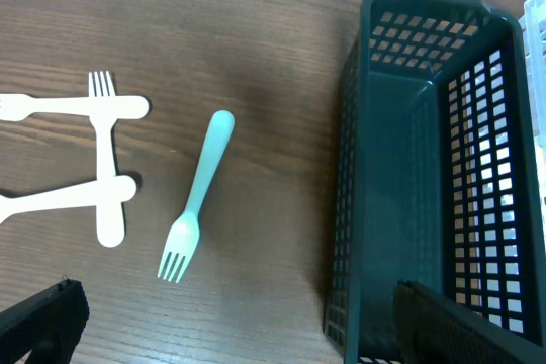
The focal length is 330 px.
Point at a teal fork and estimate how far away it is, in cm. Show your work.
Pixel: (183, 238)
Endpoints: (168, 279), (229, 112)
Size in the image = √((229 - 168)² + (279 - 112)²) = 178 px
True size ≈ 15.9 cm
Depth = focal length · true size / size in the image = 330 · 15.9 / 178 = 29.5 cm
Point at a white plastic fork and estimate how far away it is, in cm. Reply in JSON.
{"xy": [3, 106], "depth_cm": 30.0}
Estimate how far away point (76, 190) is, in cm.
27.6
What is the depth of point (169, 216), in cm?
28.8
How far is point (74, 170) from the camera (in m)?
0.293
